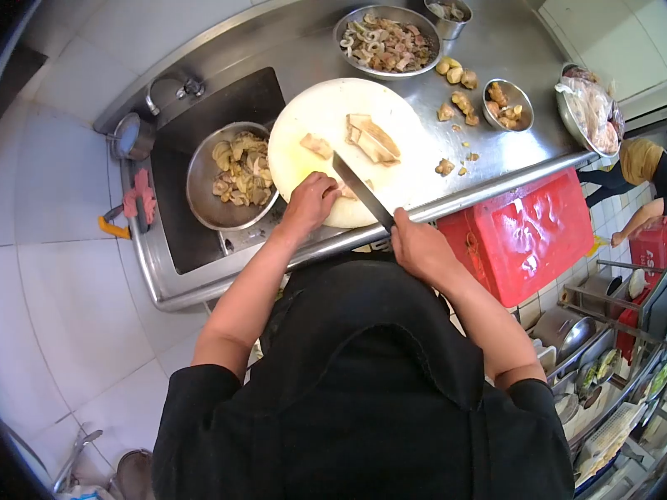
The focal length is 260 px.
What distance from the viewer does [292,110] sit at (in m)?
0.542

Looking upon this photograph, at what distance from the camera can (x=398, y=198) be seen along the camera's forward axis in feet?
1.906

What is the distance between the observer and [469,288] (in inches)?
13.96

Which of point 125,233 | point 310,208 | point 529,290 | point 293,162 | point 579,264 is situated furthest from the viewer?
point 579,264

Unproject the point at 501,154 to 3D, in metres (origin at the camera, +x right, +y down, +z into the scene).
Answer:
(0.481, -0.273, 0.590)

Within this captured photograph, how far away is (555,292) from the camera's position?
52.59 inches

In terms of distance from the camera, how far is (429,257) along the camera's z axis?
381mm

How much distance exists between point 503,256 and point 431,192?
0.502 meters

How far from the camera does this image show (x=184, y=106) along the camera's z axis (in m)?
0.631

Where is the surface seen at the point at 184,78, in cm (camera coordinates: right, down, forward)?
(-46.4, -50.5, 55.0)

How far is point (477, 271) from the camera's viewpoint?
3.042 feet

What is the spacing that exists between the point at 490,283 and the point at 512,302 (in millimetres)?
134

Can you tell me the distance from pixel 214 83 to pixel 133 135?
314 millimetres

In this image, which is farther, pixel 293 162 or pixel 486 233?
pixel 486 233

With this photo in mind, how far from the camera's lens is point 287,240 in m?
0.464

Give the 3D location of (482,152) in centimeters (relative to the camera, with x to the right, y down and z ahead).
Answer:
(41.2, -26.9, 59.3)

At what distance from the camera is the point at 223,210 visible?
876 millimetres

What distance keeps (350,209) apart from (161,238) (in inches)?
24.29

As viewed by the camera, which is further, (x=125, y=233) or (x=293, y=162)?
(x=125, y=233)

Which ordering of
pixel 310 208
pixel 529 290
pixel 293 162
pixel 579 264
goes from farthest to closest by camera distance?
pixel 579 264 > pixel 529 290 > pixel 293 162 > pixel 310 208

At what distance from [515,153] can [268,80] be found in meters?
0.834

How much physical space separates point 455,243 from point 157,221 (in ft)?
3.846
